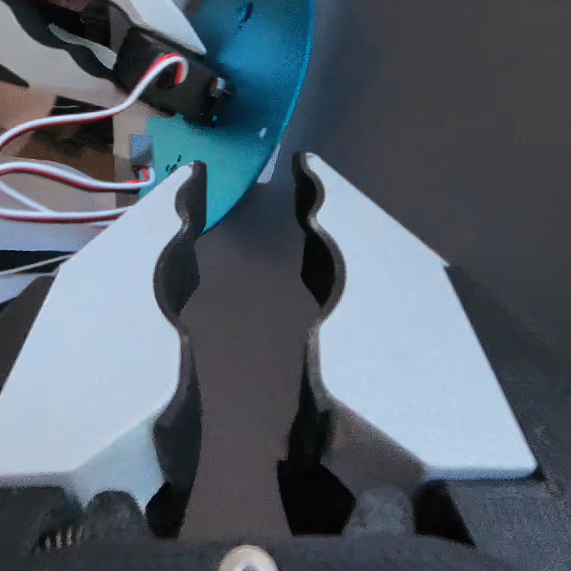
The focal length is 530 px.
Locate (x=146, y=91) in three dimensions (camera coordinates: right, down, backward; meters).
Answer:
(-0.050, -0.070, -0.178)

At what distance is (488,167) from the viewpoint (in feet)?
0.463

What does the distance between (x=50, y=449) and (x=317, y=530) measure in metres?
0.127

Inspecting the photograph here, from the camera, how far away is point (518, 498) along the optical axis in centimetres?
6.6

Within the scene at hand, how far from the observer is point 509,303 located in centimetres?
13.7

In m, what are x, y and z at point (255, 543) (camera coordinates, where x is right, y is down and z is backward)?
(-0.003, 0.025, -0.057)

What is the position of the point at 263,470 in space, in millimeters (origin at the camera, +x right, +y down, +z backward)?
(-8, 62, -195)

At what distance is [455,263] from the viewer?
0.147m

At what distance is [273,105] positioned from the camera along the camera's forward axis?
6.40 inches

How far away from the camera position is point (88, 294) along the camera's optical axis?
89 mm

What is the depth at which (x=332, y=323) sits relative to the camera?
86 millimetres

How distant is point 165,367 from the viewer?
78 mm

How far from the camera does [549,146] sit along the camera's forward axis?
0.428ft
